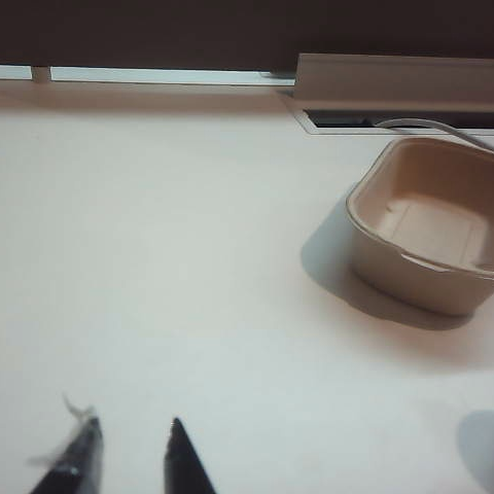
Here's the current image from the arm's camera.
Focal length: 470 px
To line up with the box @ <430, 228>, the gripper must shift right.
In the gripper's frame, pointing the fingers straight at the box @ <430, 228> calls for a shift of 21 centimeters right and 9 centimeters down.
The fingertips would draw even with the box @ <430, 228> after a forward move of 27 centimeters.
